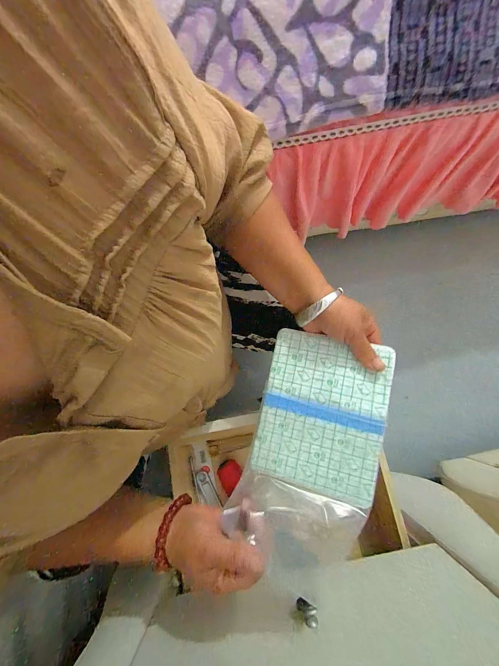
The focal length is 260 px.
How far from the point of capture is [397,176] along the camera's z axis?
492 millimetres

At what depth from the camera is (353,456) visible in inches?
10.74

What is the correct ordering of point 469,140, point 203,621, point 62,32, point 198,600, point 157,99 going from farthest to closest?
1. point 469,140
2. point 198,600
3. point 203,621
4. point 157,99
5. point 62,32

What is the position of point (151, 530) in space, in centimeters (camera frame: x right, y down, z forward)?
(-9.7, 19.7, 25.6)

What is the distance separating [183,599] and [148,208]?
467 mm

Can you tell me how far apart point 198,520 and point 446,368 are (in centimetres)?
73.3

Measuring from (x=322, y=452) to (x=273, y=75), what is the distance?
47.8 cm

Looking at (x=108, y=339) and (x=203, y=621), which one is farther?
(x=203, y=621)

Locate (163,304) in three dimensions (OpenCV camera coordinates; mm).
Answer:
(-54, -18, 161)

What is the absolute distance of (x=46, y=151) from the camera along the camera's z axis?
9.9 centimetres

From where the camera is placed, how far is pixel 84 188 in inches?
4.35

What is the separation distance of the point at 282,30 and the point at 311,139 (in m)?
0.124

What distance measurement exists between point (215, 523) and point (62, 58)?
1.049 feet

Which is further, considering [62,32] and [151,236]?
[151,236]

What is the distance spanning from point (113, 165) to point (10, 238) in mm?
52

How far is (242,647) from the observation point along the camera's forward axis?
26.4cm

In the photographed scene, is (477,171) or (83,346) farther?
(477,171)

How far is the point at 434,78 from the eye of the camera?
351mm

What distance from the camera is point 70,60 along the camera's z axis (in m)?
0.093

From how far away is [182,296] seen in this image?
17.0 cm

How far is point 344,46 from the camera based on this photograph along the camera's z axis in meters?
0.329

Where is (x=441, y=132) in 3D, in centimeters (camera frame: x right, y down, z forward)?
(31.8, -33.2, 42.5)

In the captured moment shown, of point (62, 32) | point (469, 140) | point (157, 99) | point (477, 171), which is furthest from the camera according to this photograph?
point (477, 171)
